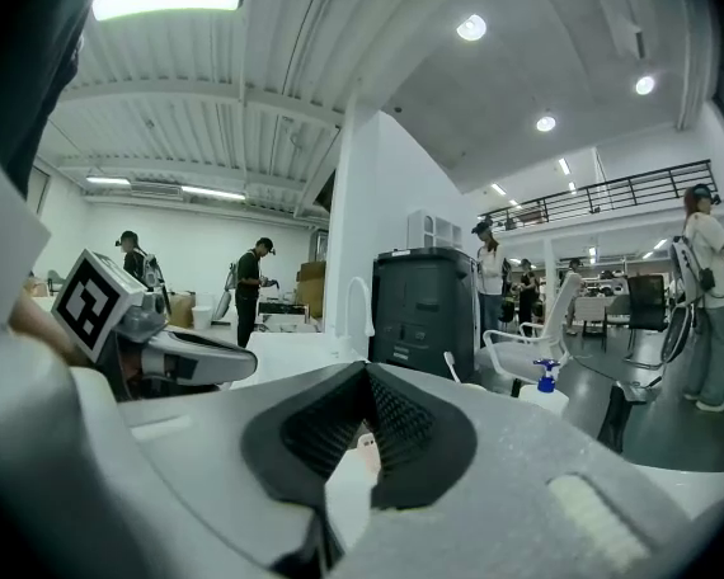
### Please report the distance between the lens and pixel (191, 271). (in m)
around 3.45 m

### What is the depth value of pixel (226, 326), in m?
around 3.71 m

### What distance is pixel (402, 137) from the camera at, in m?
around 2.43 m

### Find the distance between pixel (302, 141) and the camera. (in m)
around 1.96 m

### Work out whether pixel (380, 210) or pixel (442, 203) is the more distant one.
pixel (442, 203)

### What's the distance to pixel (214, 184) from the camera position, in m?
around 2.77 m

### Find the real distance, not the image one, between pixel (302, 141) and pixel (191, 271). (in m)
around 3.71 m

